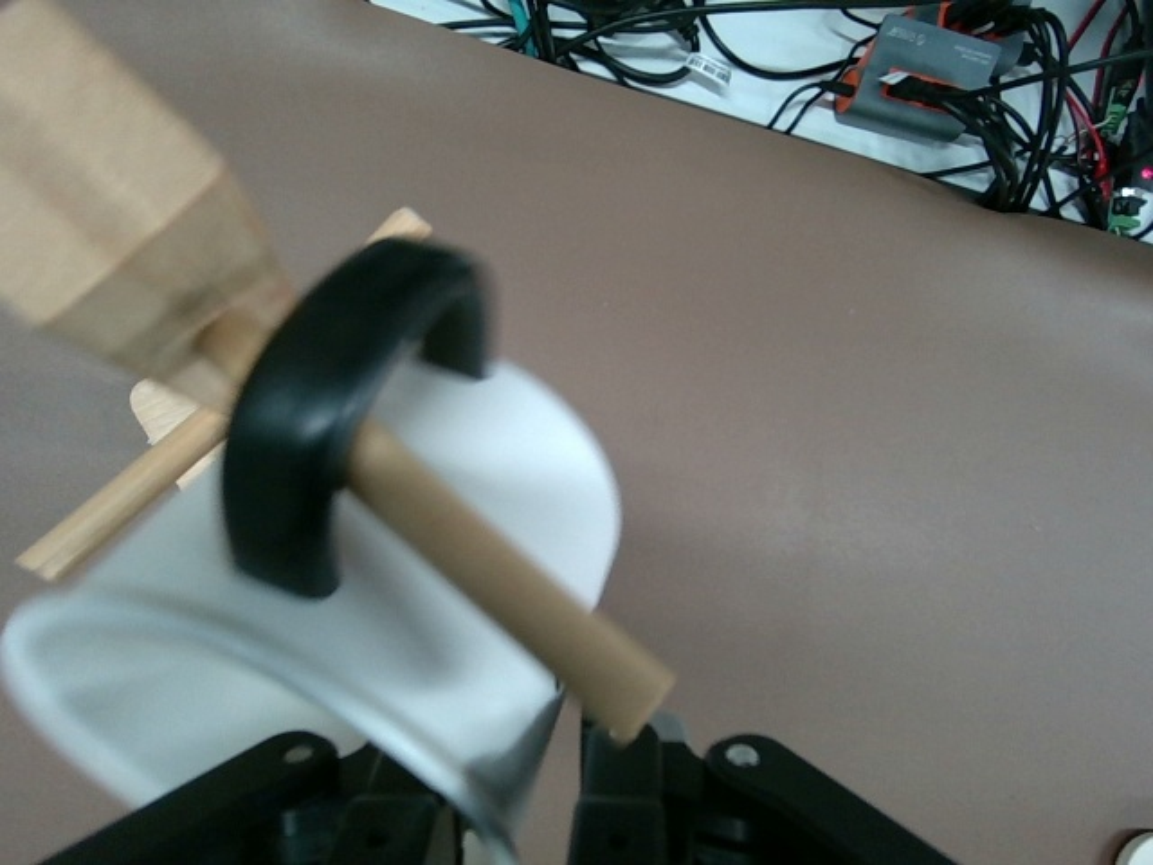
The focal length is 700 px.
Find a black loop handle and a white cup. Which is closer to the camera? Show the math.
Black loop handle: at (402, 292), depth ≈ 10.0 cm
White cup: at (166, 665), depth ≈ 13.7 cm
Comparison: 10.0 < 13.7
Closer to the camera: black loop handle
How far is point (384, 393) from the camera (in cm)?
13.1
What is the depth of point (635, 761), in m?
0.110
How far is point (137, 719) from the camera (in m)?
0.139
